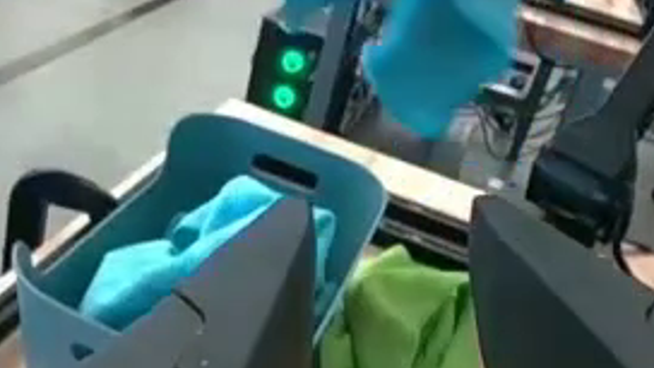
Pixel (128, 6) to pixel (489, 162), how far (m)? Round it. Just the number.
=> 1.8
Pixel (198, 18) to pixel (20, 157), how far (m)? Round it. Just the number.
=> 1.5
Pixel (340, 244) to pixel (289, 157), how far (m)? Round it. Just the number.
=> 0.1
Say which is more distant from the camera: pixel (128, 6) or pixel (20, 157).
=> pixel (128, 6)
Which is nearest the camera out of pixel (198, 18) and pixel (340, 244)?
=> pixel (340, 244)
